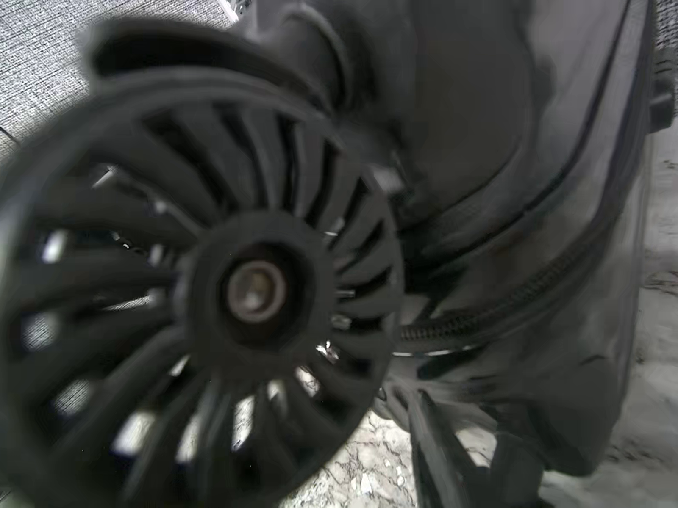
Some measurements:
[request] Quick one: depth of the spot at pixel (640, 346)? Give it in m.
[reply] About 0.155m.
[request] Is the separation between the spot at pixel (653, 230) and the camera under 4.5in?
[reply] No.
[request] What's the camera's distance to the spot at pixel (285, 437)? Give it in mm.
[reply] About 54mm.
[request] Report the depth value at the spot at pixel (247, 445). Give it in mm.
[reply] About 53mm.
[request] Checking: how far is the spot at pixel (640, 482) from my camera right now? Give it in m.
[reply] About 0.123m.
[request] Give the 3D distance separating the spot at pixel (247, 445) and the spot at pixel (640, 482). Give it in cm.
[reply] About 17.8cm.
